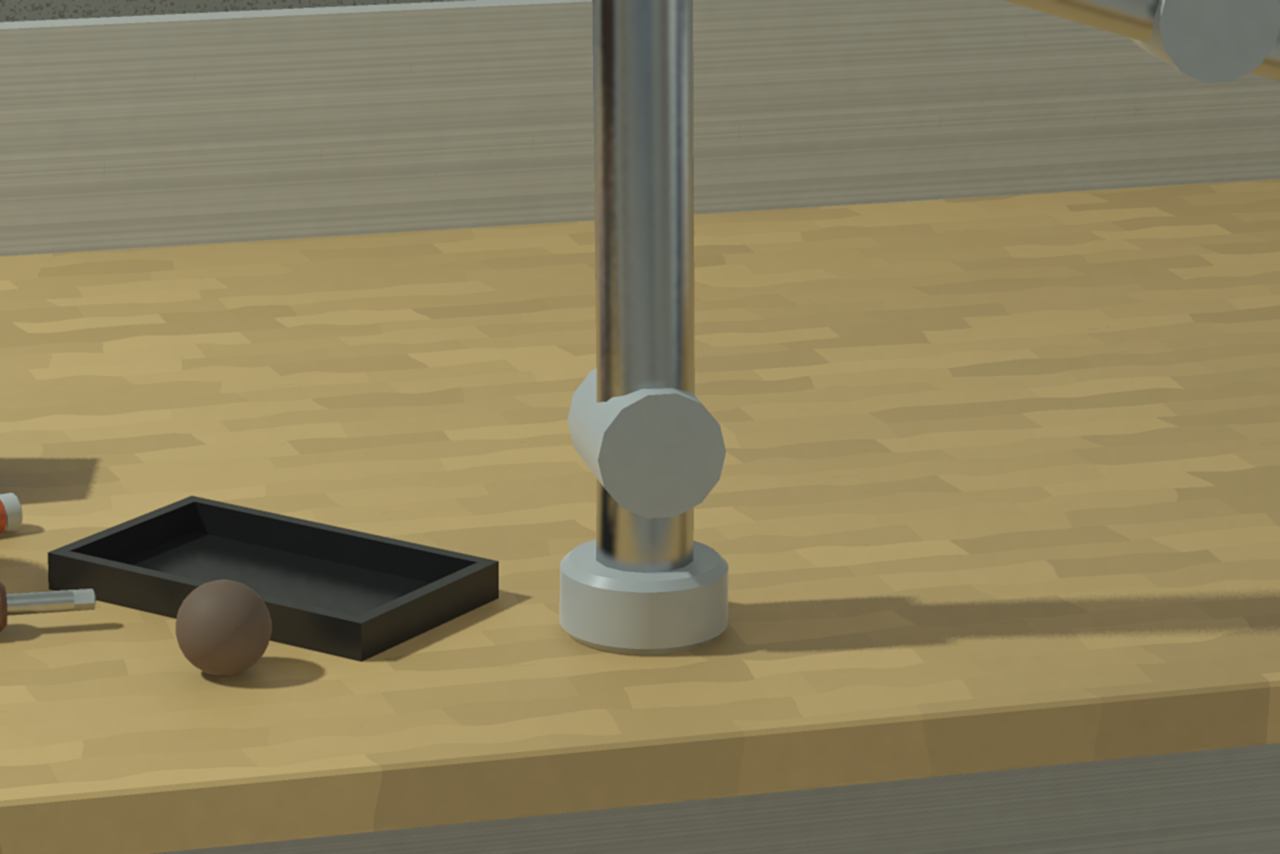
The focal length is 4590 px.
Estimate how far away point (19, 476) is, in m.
2.34
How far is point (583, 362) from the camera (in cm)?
255.8
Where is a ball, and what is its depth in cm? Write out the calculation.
Pixel: (223, 627)
Opposite edges: (189, 594), (256, 661)
Apparent size = √((256 − 189)² + (661 − 594)²) = 95 px
True size ≈ 4.2 cm
Distance = focal length × true size ÷ apparent size = 4590 × 4.2 ÷ 95 = 202.9 cm
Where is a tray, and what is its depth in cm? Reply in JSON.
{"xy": [288, 570], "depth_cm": 218.7}
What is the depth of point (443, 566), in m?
2.16
